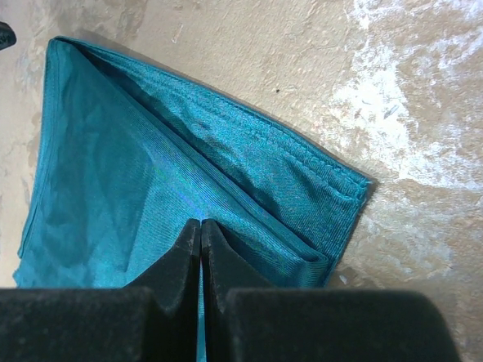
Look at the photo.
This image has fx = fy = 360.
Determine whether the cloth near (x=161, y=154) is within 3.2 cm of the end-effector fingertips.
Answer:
No.
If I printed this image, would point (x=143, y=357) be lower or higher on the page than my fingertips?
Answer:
Lower.
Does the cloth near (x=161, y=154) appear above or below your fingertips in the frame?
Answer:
Above.
